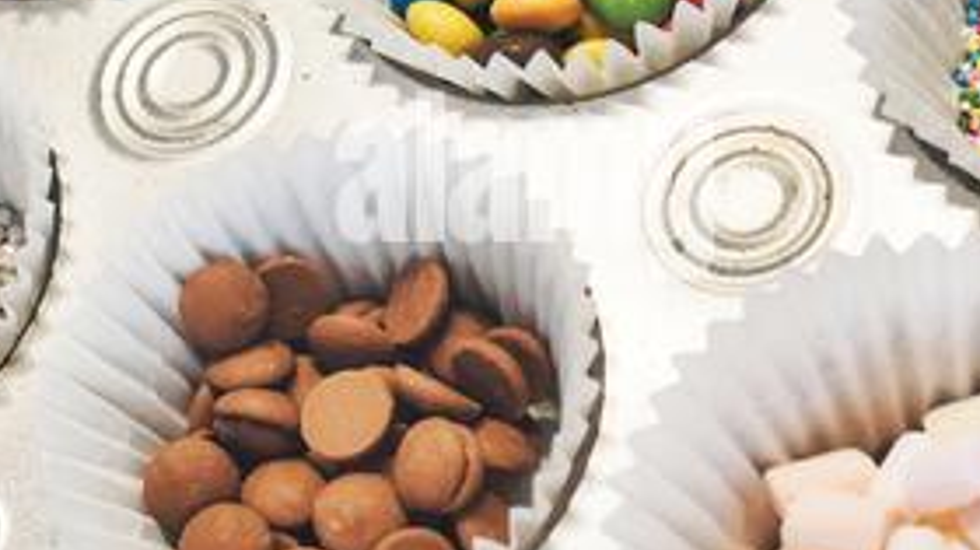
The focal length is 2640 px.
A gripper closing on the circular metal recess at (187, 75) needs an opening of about 2.5 centimeters.
